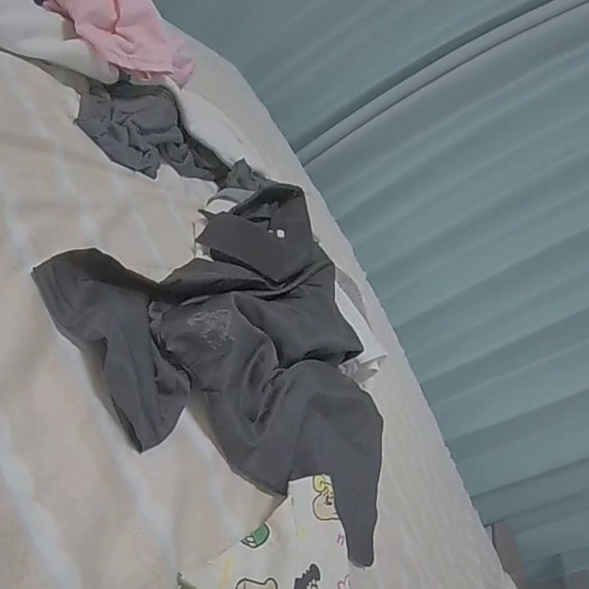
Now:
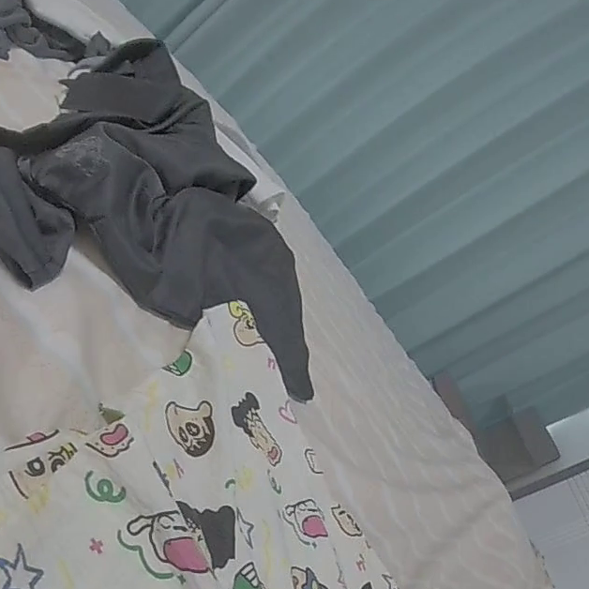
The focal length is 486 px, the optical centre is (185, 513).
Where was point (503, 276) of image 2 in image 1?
[580, 439]
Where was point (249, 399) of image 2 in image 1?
[313, 570]
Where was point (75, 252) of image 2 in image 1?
[186, 414]
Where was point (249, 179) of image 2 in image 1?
[358, 348]
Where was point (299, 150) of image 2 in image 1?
[407, 281]
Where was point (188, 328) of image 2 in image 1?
[272, 498]
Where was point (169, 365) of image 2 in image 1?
[247, 536]
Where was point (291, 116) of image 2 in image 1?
[406, 248]
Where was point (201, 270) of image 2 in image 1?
[296, 440]
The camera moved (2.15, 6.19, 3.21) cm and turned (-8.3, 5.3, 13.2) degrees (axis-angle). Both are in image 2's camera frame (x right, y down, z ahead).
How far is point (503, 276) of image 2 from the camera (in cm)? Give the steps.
Same point in image 1: (580, 439)
Lens distortion: too large to triangulate
Depth ≈ 123.0 cm
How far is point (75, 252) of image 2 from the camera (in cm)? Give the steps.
Same point in image 1: (186, 414)
Lens distortion: too large to triangulate
Depth ≈ 31.1 cm
